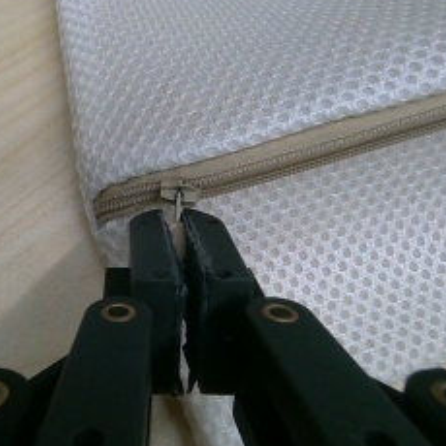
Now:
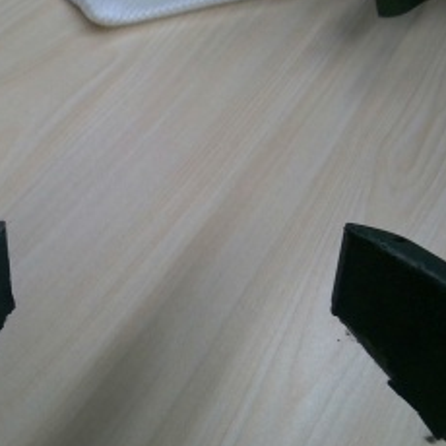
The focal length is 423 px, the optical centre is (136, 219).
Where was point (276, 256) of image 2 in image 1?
out of view
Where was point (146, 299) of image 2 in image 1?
out of view
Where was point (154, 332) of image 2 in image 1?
out of view
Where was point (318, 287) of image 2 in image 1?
out of view
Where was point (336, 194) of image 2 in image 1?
out of view
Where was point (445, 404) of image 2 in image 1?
on the gripper
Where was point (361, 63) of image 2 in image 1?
out of view
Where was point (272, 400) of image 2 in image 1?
out of view
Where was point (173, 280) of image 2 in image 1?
out of view
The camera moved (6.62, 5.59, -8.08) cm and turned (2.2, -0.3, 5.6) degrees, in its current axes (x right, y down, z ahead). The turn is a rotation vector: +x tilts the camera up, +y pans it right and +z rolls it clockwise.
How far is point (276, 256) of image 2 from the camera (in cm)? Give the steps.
Same point in image 1: out of view, so can't triangulate
Depth ≈ 18.7 cm
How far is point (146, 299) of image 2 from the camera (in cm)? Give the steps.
Same point in image 1: out of view, so can't triangulate
Depth ≈ 17.3 cm
